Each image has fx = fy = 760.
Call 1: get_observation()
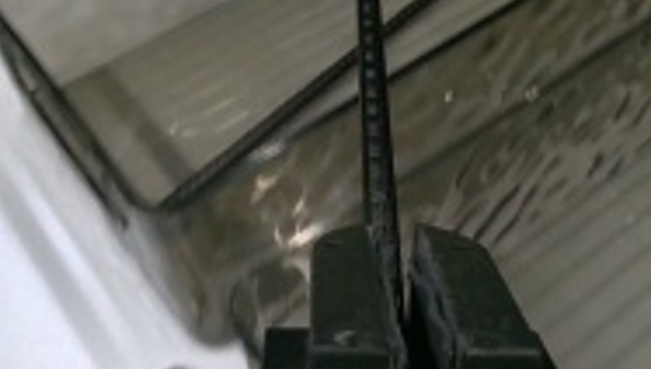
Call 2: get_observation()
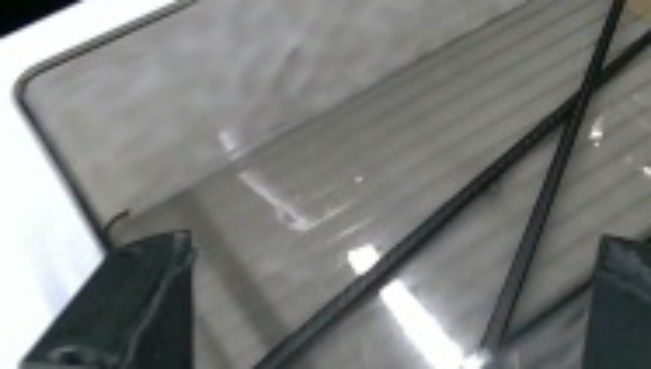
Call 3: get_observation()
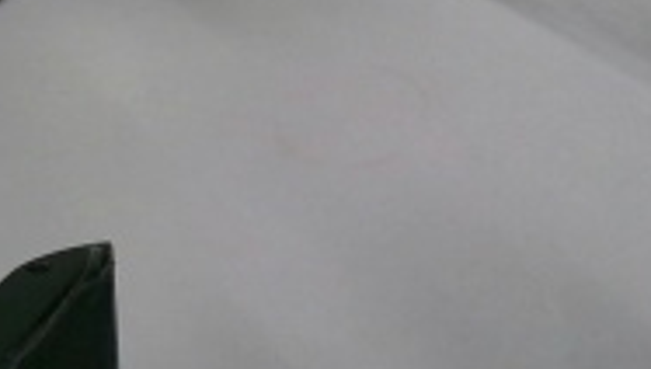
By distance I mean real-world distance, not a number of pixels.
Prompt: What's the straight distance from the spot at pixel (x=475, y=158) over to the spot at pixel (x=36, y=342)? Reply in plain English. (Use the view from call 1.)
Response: Taking depth into account, the spot at pixel (x=475, y=158) and the spot at pixel (x=36, y=342) are 15 centimetres apart.

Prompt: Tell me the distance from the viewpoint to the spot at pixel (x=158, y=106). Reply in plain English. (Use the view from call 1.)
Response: The distance from the camera to the spot at pixel (x=158, y=106) is 31 centimetres.

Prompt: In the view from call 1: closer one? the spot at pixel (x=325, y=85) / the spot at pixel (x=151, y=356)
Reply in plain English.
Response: Depth-wise, of the spot at pixel (x=325, y=85) and the spot at pixel (x=151, y=356), the nearer is the spot at pixel (x=151, y=356).

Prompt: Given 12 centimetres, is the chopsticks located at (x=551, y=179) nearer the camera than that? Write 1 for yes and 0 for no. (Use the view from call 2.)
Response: 0

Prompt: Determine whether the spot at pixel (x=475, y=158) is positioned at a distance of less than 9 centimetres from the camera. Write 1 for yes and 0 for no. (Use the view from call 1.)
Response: 0

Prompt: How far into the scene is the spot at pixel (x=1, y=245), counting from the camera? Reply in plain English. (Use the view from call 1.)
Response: The spot at pixel (x=1, y=245) sits 27 centimetres from the camera.

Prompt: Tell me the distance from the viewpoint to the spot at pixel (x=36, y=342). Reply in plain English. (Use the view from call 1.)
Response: The picture puts the spot at pixel (x=36, y=342) at a depth of 25 centimetres.

